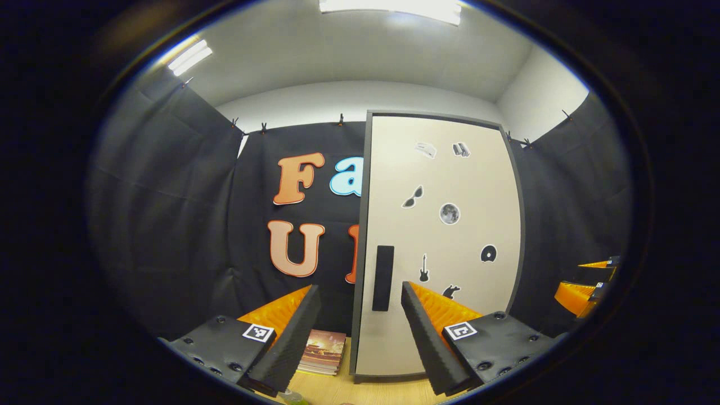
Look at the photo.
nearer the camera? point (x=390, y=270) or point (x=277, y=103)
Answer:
Point (x=390, y=270)
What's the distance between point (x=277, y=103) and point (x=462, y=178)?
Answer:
~80.5 inches
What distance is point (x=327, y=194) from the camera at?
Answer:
~34.2 inches
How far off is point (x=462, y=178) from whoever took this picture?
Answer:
~13.5 inches
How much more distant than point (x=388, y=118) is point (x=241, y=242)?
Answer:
~16.9 inches
